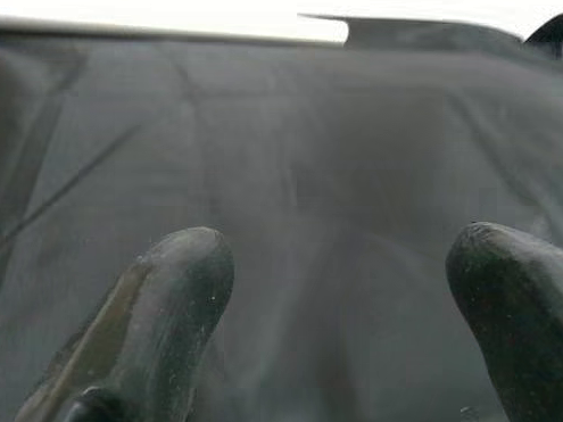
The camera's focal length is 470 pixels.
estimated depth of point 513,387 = 7.3 cm
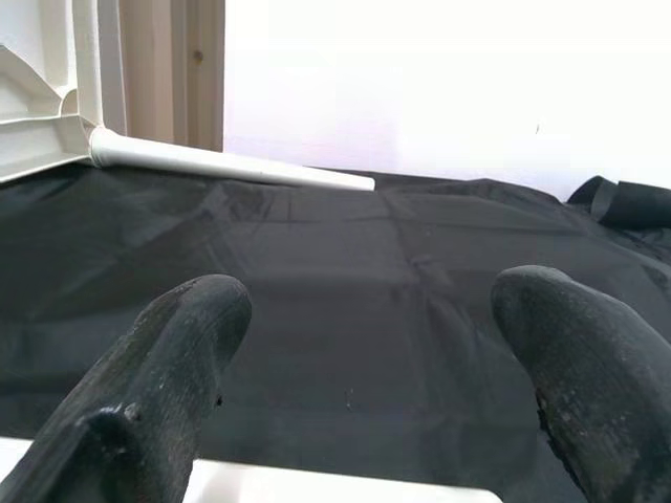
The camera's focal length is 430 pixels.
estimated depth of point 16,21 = 39.0 cm
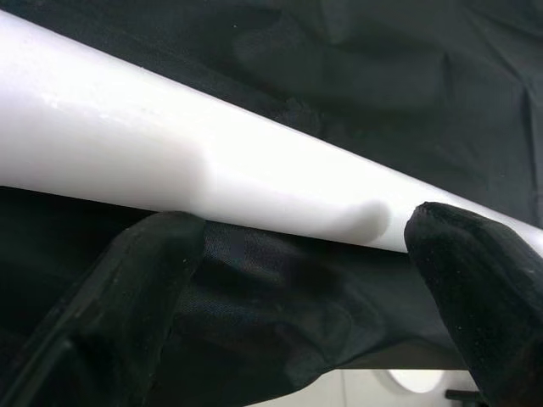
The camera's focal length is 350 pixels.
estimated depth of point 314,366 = 12.0 cm
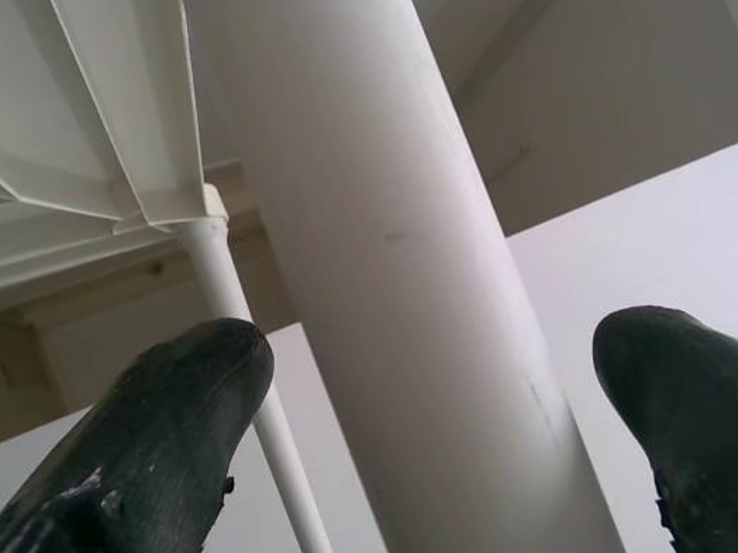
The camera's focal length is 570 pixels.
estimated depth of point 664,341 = 8.3 cm
